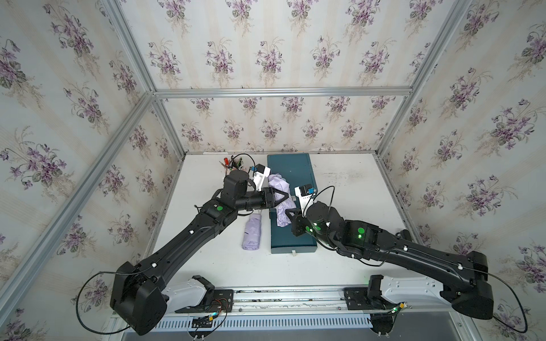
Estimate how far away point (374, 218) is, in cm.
96.8
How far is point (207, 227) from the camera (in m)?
0.506
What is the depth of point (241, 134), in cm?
117.9
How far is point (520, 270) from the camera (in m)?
0.598
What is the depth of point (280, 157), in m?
0.902
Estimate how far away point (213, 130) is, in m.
1.157
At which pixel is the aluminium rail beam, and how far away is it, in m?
(309, 301), 0.761 m
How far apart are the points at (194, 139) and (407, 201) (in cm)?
118.9
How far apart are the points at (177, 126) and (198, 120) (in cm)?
12.3
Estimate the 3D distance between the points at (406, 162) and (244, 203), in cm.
90.3
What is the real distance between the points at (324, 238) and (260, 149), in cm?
81.7
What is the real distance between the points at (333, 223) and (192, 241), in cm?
32.7
